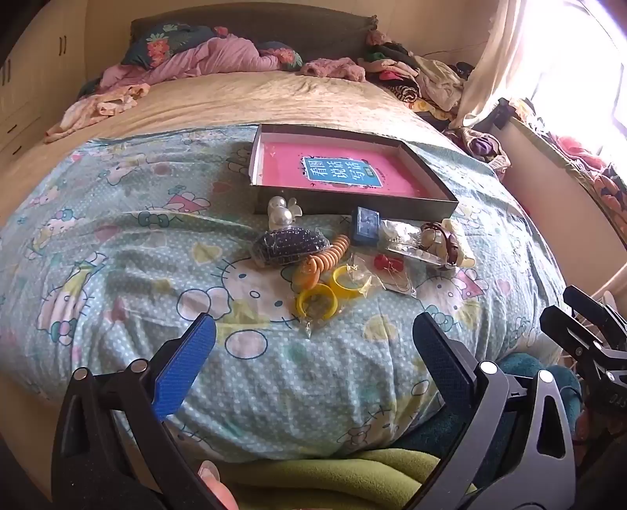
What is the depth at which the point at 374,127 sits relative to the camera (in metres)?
0.622

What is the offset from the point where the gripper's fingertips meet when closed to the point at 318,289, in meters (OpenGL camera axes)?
(0.005, -0.001, -0.092)

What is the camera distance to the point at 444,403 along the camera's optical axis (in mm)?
196

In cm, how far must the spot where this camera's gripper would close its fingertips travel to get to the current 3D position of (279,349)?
7.9

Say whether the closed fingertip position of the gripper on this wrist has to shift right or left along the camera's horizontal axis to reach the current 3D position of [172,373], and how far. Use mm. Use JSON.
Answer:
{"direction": "left", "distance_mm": 49}

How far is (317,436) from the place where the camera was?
0.164 meters

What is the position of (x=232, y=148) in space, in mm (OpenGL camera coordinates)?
(-143, 183, -389)

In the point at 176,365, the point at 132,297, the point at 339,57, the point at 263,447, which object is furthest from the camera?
the point at 339,57

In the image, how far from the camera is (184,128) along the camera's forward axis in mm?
437

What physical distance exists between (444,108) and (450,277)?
5.742ft

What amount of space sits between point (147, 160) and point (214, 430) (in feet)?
1.361

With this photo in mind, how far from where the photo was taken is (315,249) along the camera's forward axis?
0.757 ft

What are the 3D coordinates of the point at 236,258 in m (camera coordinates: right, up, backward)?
(-0.079, -0.008, -0.239)

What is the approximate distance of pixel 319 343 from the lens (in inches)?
7.74

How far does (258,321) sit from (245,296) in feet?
0.089

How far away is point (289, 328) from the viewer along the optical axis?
0.665ft

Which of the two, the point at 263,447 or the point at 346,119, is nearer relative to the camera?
the point at 263,447

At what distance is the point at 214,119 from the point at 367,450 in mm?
679

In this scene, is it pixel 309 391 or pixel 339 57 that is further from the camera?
pixel 339 57

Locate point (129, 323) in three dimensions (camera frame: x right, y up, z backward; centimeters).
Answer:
(-16.8, -6.7, -16.7)

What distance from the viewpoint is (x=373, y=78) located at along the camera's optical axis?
1.443 metres

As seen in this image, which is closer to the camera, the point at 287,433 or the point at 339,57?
the point at 287,433

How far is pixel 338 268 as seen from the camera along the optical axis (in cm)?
23.6

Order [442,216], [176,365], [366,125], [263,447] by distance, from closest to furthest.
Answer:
[176,365], [263,447], [442,216], [366,125]

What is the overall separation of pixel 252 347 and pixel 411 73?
6.332ft

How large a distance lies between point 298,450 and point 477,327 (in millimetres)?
233

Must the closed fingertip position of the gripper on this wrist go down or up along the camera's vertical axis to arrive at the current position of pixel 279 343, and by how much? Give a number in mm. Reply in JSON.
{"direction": "down", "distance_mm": 43}
